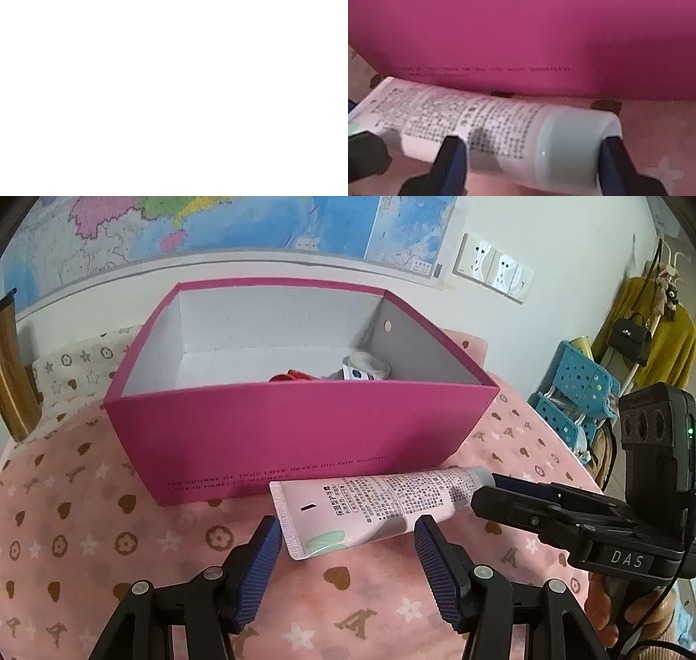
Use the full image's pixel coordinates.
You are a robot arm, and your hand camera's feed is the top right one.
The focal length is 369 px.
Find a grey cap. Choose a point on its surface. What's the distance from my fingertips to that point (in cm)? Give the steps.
Where the fingertips would meet: pixel (532, 155), depth ≈ 12.9 cm
Grey cap: pixel (574, 155), depth ≈ 11.7 cm
Ahead = object depth − fingertip depth = 11.7 − 12.9 = -1.2 cm
Right of the fingertips ≈ 1.4 cm
Down from the fingertips ≈ -0.3 cm
Straight-line distance = √(ahead² + right² + down²) = √((-1.2)² + 1.4² + (-0.3)²) = 1.9 cm
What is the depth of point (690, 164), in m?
0.163
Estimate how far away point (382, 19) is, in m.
0.232
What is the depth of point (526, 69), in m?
0.220
